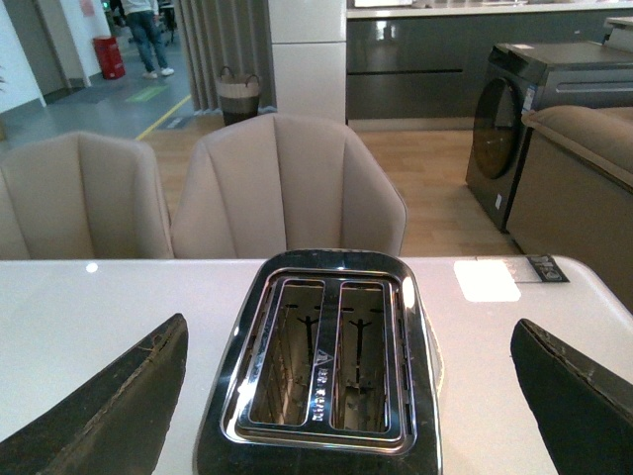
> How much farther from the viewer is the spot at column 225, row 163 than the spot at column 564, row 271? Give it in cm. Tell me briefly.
Looks like 15.9 cm.
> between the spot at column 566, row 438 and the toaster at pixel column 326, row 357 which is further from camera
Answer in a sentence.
The toaster at pixel column 326, row 357, it's more distant.
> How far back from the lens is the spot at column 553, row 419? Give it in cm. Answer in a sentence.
The camera is 8.5 cm from the spot at column 553, row 419.
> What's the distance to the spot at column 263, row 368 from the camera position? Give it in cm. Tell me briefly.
About 28.1 cm.
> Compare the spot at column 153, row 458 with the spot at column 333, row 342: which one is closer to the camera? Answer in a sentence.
The spot at column 153, row 458 is closer to the camera.
